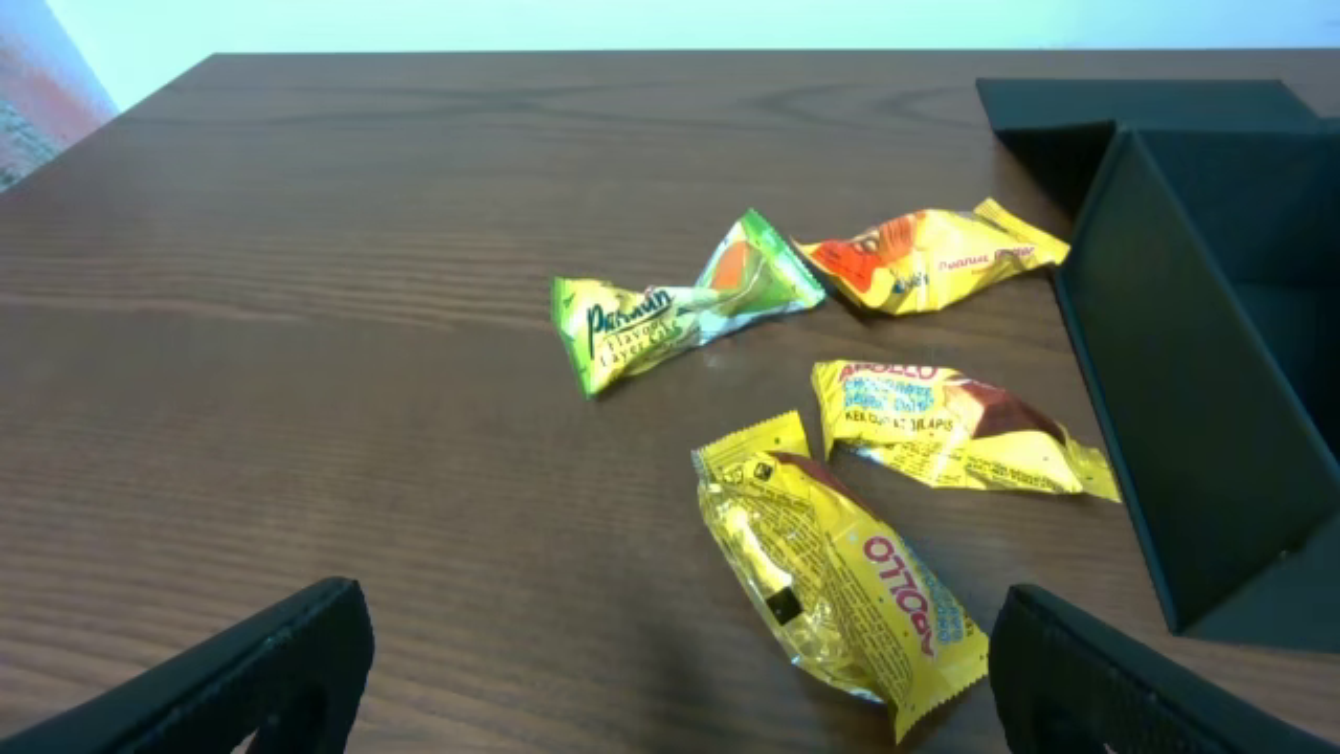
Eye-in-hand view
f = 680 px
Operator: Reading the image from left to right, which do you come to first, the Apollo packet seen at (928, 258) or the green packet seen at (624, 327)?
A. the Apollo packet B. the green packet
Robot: B. the green packet
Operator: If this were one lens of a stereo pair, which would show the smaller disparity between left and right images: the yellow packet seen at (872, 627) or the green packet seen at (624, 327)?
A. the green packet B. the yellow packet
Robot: A. the green packet
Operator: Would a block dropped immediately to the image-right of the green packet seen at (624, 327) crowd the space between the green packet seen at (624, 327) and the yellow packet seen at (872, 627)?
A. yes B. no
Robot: A. yes
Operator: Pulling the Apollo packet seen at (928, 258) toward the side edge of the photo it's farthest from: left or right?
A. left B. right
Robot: A. left
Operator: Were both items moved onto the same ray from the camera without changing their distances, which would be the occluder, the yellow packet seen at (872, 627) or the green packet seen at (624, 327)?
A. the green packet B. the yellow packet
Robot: B. the yellow packet
